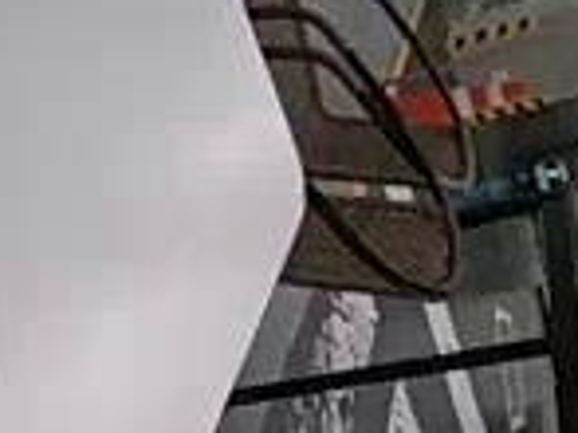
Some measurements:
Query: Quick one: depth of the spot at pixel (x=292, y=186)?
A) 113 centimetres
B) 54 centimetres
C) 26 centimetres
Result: B
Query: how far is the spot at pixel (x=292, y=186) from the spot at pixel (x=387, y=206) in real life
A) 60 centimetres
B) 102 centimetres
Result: B
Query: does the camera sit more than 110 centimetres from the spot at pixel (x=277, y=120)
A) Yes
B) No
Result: B
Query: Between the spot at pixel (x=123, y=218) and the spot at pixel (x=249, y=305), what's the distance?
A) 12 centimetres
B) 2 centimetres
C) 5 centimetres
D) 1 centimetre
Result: A
